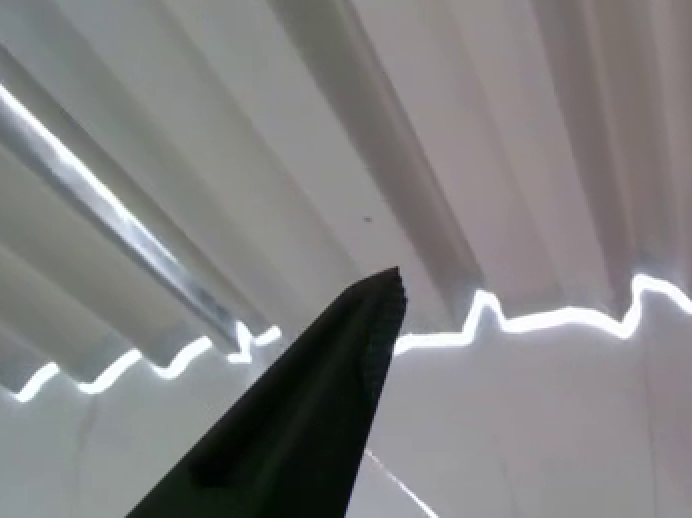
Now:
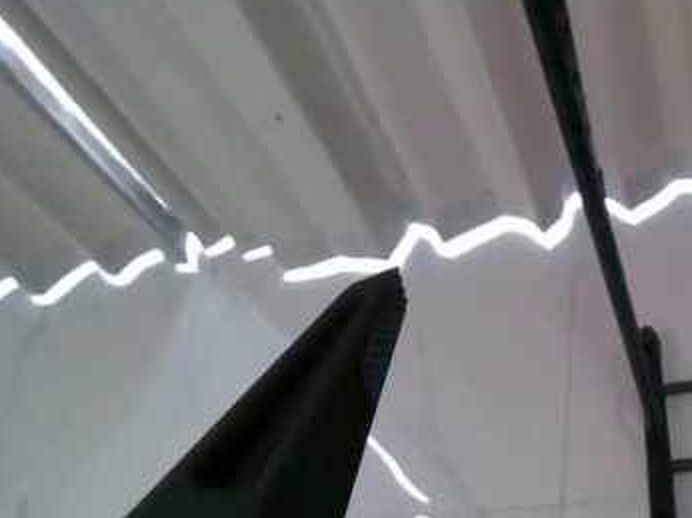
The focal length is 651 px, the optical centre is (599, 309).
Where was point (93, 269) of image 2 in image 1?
[136, 357]
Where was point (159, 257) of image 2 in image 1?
[206, 346]
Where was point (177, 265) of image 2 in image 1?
[228, 355]
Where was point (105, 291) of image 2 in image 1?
[154, 381]
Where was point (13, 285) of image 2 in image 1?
[53, 372]
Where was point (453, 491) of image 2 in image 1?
out of view
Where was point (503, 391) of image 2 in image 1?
[589, 511]
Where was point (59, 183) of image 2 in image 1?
[112, 285]
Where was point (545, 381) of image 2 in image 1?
[631, 501]
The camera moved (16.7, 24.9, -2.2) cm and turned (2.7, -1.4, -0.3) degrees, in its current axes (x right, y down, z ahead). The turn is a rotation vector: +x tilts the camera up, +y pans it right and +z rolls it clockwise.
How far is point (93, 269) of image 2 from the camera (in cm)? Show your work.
Match in image 1: (136, 357)
Lens distortion: too large to triangulate
Depth ~ 139.4 cm
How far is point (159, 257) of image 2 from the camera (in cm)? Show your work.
Match in image 1: (206, 346)
Lens distortion: too large to triangulate
Depth ~ 139.8 cm
